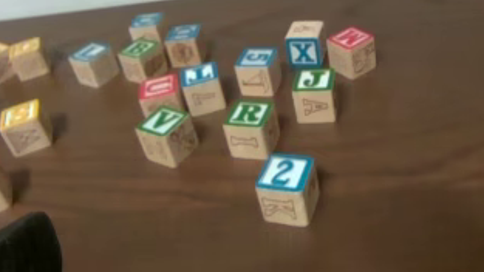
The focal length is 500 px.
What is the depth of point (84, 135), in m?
0.42
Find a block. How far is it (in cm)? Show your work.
Position in the image: (289, 175)
Edges: (282, 222), (293, 155)
Span in pixels = sqrt((293 - 282)**2 + (222 - 155)**2) = 68 px
Physical span ~ 4.1 cm
Depth = focal length * physical span / span in pixels = 500 * 4.1 / 68 = 30.1 cm
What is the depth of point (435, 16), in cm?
50.0
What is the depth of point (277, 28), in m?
0.53
